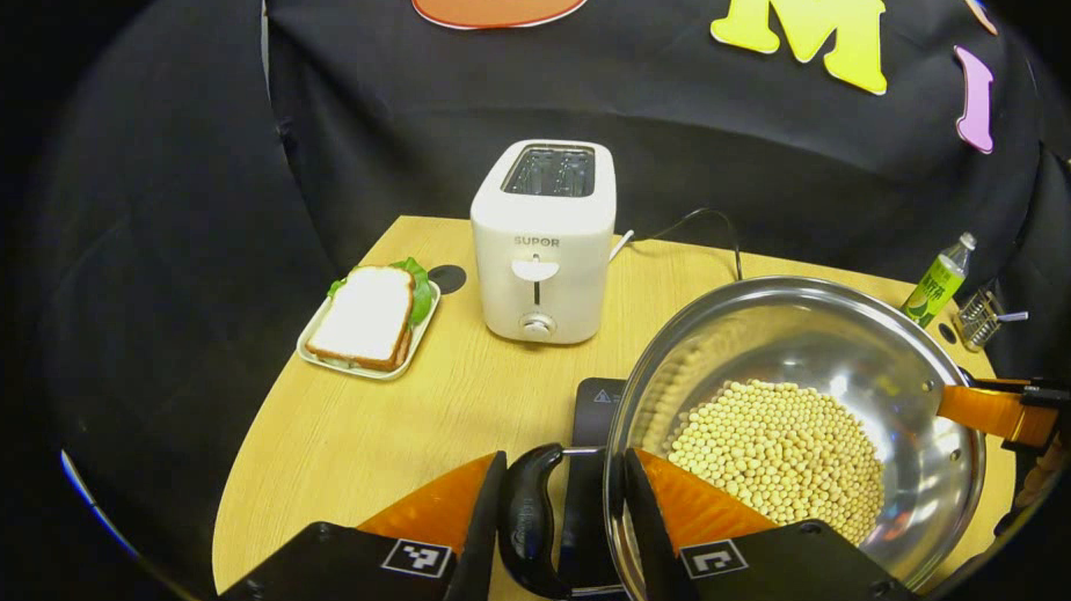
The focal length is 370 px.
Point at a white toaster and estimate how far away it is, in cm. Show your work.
Position in the image: (544, 239)
Edges: (473, 238), (613, 246)
Apparent span = √((613 - 473)² + (246 - 238)²) = 140 px
True span ≈ 11.0 cm
Distance = focal length · true span / apparent span = 370 · 11.0 / 140 = 29.1 cm
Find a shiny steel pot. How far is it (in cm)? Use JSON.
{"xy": [800, 422], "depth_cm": 20.5}
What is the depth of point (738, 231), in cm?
62.0
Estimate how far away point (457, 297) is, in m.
0.414
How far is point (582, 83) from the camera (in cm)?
45.3
